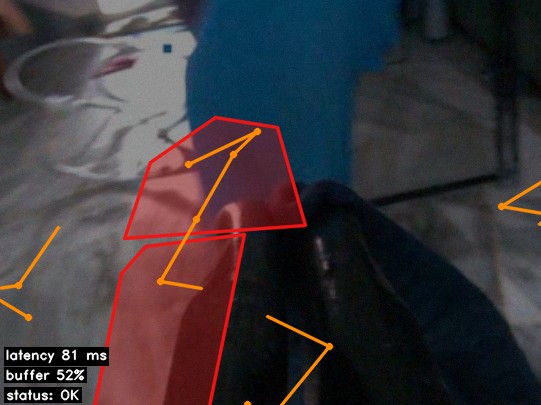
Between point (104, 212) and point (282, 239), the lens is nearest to point (282, 239).
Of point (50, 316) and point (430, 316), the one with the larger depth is point (50, 316).
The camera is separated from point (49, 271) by 106.9 cm.
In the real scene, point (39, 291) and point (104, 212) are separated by 27.8 cm, point to point.
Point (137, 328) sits 90.2 cm from the camera.
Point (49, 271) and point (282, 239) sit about 115.8 cm from each other.
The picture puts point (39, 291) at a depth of 102.4 cm.
